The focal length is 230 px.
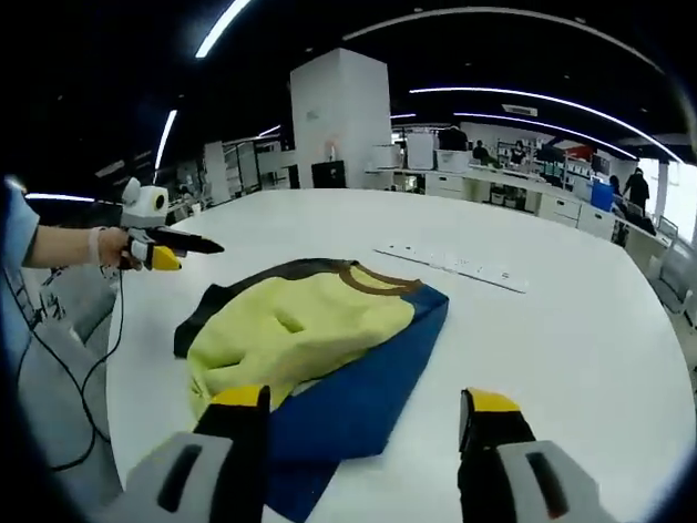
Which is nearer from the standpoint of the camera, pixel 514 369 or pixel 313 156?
pixel 514 369

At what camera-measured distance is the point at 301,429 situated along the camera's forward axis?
0.450 feet

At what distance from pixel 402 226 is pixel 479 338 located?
391mm

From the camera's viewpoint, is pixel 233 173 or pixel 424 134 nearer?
pixel 424 134

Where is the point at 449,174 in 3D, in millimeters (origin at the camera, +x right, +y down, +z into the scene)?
(927, -833, 1937)

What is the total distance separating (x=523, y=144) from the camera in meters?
3.840

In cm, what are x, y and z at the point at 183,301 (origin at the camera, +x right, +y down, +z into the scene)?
(-31.3, 6.9, 35.6)

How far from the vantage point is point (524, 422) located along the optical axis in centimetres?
5.3

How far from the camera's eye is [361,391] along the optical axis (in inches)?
6.60

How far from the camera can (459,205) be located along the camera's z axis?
761 mm

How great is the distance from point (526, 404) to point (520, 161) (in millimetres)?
5770

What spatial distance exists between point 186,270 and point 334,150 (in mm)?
2626

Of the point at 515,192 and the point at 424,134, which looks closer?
the point at 424,134

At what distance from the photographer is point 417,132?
6.699 feet

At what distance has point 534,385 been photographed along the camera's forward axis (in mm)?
151

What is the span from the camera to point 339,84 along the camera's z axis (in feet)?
7.594

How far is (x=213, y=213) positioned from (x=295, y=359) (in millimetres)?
1331
